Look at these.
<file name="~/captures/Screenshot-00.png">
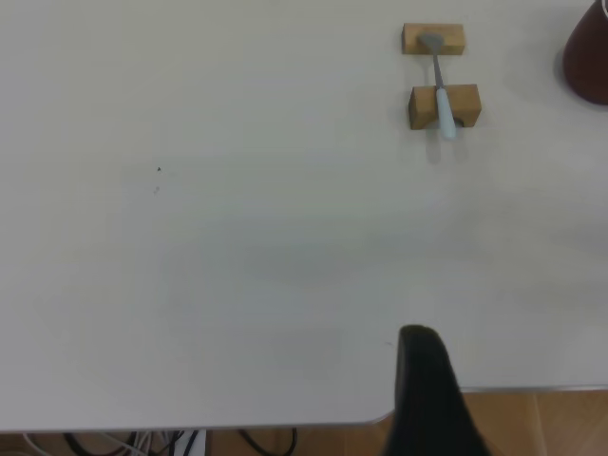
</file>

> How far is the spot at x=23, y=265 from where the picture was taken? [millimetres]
About 505 millimetres.
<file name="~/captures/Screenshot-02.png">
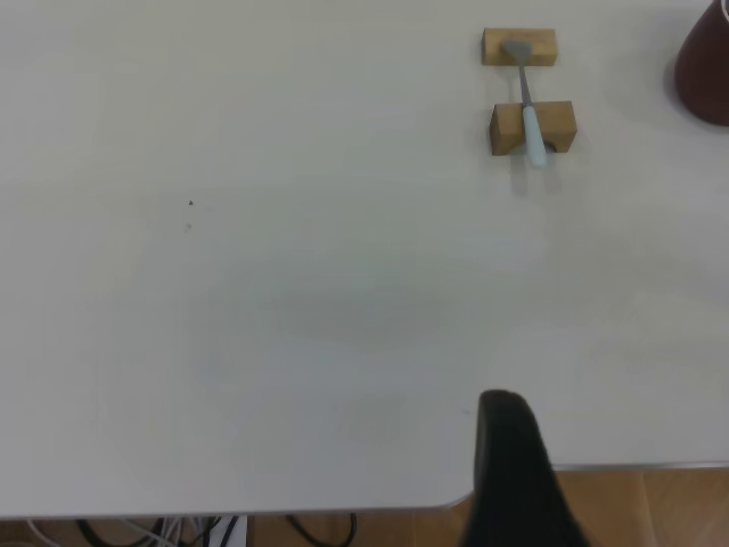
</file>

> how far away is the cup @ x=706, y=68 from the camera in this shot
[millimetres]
About 544 millimetres.
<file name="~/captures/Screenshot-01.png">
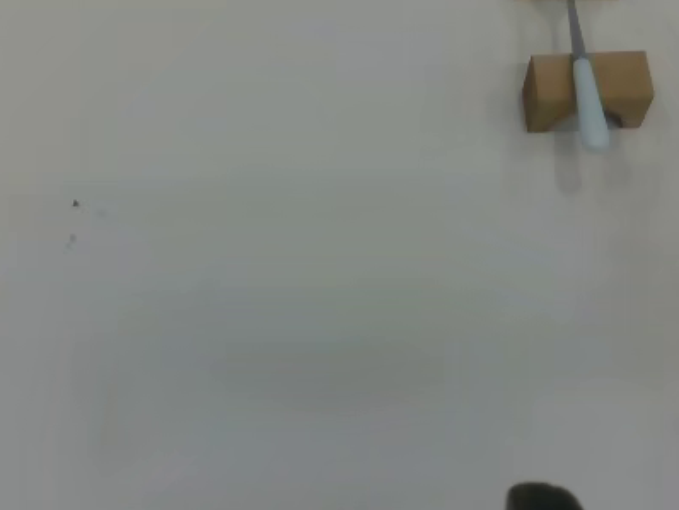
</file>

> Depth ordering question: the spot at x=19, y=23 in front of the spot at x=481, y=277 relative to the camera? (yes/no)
No.
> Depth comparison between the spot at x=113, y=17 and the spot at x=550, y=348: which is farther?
The spot at x=113, y=17.
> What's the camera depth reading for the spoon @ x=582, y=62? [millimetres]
About 542 millimetres.
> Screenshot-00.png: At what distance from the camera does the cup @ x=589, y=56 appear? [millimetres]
About 543 millimetres.
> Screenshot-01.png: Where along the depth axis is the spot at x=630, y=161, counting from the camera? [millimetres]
About 559 millimetres.
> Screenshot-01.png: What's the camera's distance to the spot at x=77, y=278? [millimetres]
About 529 millimetres.
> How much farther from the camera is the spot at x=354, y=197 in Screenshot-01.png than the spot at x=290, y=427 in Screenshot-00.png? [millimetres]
103 millimetres.
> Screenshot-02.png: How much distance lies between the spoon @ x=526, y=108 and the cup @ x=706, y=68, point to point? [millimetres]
About 143 millimetres.
